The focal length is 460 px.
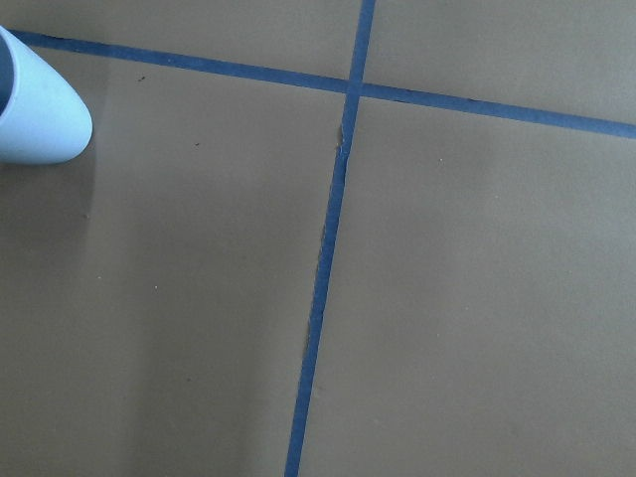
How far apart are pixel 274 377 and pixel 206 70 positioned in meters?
0.237

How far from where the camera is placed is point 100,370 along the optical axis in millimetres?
346

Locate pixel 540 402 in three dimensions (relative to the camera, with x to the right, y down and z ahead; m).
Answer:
(0.165, 0.124, 0.343)

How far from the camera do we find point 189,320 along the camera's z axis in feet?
1.134

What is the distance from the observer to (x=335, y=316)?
1.130ft

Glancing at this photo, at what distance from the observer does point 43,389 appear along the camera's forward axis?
0.346m

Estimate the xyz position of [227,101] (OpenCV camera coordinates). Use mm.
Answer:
(-69, -102, 346)

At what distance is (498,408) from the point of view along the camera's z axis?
0.343m

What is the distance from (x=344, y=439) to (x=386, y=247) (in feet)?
0.482

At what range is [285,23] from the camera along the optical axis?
346 mm

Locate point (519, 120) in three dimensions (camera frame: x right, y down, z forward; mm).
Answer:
(150, -87, 344)

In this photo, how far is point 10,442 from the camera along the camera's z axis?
346 mm

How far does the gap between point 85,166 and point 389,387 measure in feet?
0.926

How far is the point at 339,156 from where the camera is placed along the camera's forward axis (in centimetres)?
34.5

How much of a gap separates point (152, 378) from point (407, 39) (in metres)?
0.319

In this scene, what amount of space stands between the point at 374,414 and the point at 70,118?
0.299 m

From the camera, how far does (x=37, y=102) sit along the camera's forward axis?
10.40 inches

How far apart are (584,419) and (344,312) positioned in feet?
0.646
